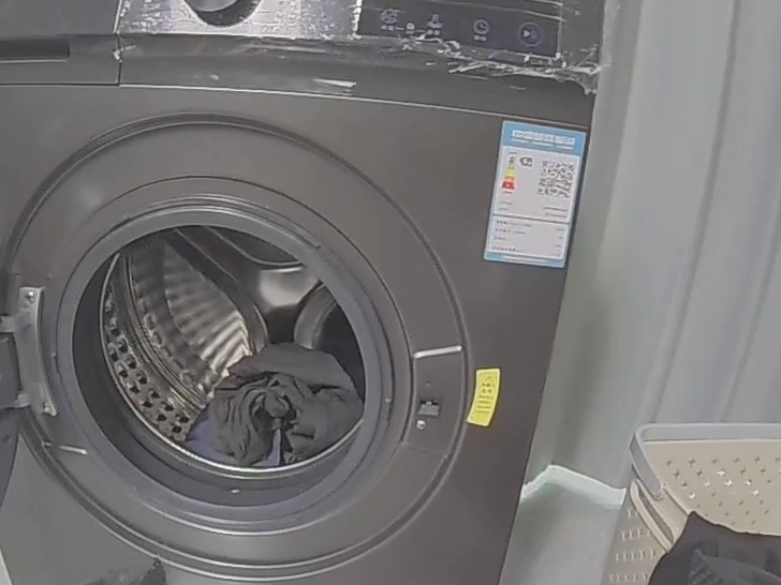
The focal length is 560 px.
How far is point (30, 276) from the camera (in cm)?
46.4
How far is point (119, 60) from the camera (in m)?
0.397
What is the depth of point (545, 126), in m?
0.417
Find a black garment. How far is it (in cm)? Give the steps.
Position in the image: (291, 401)
Opposite edges: (213, 437), (346, 374)
Size in the image = sqrt((346 - 213)^2 + (437 - 374)^2) = 147 px
Real size ≈ 17.2 cm
Depth = focal length * real size / size in the image = 560 * 17.2 / 147 = 65.5 cm
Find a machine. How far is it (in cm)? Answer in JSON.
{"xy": [212, 161], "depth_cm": 43.5}
